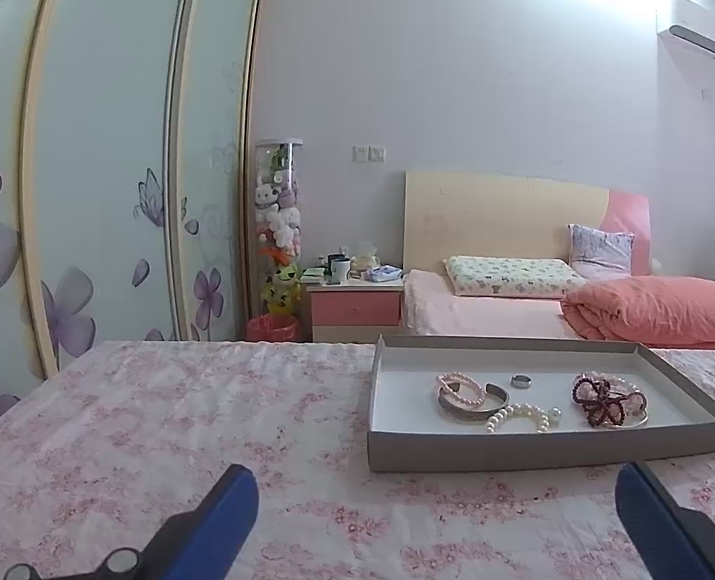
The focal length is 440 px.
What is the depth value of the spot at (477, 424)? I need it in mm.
Its depth is about 356 mm.
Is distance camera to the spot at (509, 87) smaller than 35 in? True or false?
False.
